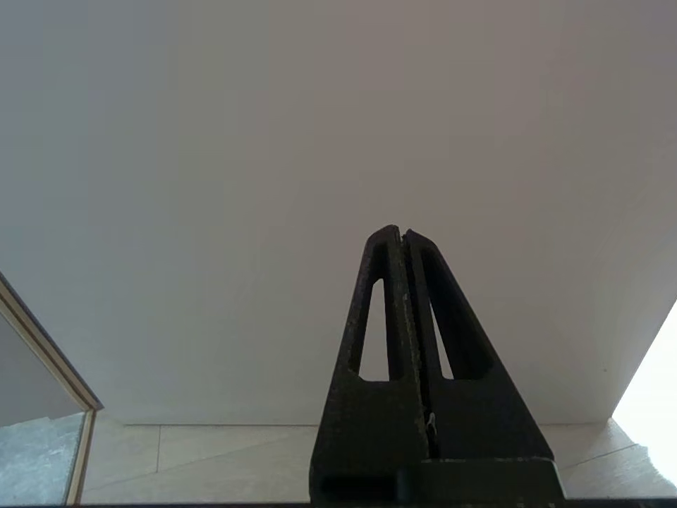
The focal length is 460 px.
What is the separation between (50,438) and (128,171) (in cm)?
63.8

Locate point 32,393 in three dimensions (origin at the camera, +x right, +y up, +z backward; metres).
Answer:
(-0.554, -0.254, -0.844)

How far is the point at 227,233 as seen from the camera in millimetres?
584

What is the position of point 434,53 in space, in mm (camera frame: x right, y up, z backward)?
(93, 190, -435)

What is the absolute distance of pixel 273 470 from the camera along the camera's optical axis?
2.673ft

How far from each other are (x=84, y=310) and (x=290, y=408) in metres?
0.381

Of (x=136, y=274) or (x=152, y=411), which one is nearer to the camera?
(x=136, y=274)

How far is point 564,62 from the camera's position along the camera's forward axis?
0.434 m

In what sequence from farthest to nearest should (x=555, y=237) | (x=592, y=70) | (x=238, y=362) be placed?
(x=238, y=362) → (x=555, y=237) → (x=592, y=70)

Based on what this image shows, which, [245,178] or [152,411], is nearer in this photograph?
[245,178]

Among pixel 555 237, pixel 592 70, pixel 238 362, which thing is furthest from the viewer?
pixel 238 362

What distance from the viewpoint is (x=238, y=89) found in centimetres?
46.6

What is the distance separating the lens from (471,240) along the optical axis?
0.578 metres

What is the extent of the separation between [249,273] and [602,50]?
0.479m

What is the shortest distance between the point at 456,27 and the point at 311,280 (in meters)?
0.357

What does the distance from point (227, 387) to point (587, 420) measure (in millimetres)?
675

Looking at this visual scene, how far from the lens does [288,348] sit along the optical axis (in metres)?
0.727

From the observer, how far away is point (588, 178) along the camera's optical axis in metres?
0.513

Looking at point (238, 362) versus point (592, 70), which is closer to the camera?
point (592, 70)

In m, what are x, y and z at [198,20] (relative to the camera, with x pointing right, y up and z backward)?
(-0.127, 0.213, -0.426)

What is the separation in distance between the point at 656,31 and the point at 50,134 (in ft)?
2.034

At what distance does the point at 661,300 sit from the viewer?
2.078 feet

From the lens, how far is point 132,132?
50.2 centimetres
